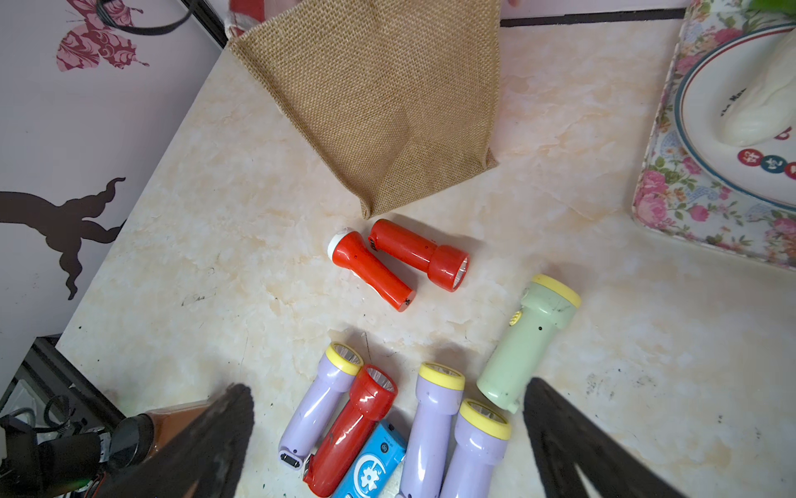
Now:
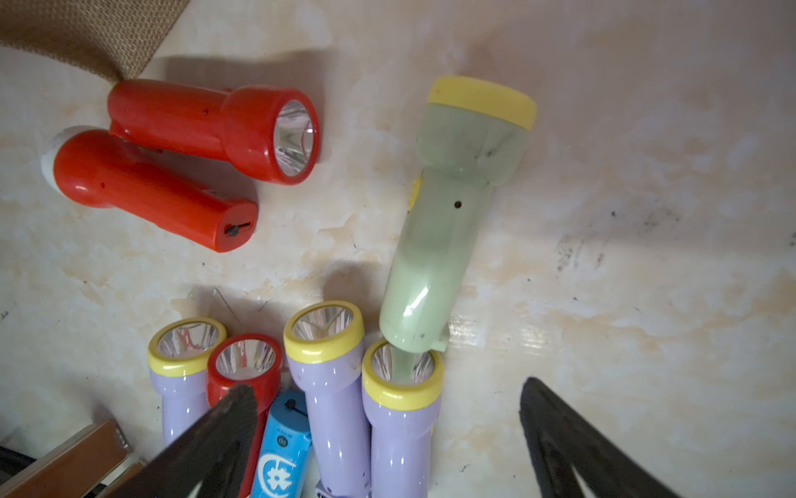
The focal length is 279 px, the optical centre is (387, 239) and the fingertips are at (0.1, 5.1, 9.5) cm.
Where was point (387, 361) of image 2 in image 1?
[478, 408]
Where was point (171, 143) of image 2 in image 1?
[395, 252]
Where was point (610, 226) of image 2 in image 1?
[618, 377]
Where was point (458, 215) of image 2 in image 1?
[540, 333]
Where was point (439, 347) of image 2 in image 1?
[512, 408]
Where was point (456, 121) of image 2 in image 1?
[546, 293]
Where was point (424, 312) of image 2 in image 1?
[511, 380]
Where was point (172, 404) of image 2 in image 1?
[323, 390]
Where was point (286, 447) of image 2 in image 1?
[385, 453]
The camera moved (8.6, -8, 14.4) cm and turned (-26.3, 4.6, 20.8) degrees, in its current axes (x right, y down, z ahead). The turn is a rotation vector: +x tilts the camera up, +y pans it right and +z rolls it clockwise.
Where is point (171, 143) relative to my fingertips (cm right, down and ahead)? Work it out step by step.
In image 1: (395, 252)
Lens distortion: small
Corrected for the turn = (395, 252) rotated by (26.3, -4.6, -20.8) degrees = (352, 120)
Disparity in x = 352 - 171 = 181 px
Pixels from centre = 352 - 387 = -35 px
Depth = (focal length * move right - pixels from centre * move ahead) / disparity = (279 * 8.6 - (-35) * 14.4) / 181 = (2399.4 - (-504)) / 181 = 2903.4 / 181 = 16.0 cm
Right of the camera: about -12.4 cm
Down from the camera: about -5.1 cm
From the fingertips = (right, down, depth) - fingertips = (-12.4, -5.1, 16.0) - (0.1, 5.1, 9.5) = (-12.5, -10.2, 6.5) cm
Would the fingertips close on that exact spot? no
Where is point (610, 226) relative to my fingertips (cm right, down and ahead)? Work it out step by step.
In image 1: (618, 377)
Lens distortion: small, but non-square pixels can throw off triangulation
Estimated depth: about 14.0 cm
Right of the camera = (x - centre x) * depth / focal length = (610 - 387) * 14.0 / 279 = 11.2 cm
Down from the camera = (y - centre y) * depth / focal length = (226 - 239) * 14.0 / 279 = -0.7 cm
From the fingertips = (right, down, depth) - fingertips = (11.2, -0.7, 14.0) - (0.1, 5.1, 9.5) = (11.1, -5.8, 4.5) cm
Would the fingertips close on that exact spot? no
